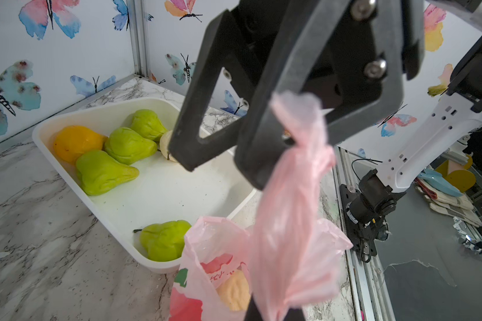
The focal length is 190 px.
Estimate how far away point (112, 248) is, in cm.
31.0
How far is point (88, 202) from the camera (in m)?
0.28
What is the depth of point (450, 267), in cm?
54.3
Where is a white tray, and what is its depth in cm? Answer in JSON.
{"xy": [169, 194], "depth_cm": 40.0}
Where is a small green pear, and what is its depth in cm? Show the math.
Location: (101, 174)
Edge pixels: (96, 150), (113, 187)
Span in the image = sqrt((113 - 96)^2 + (187 - 150)^2) = 41 px
Actual span ≈ 6.8 cm
Distance = focal length * actual span / span in the image = 190 * 6.8 / 41 = 31.5 cm
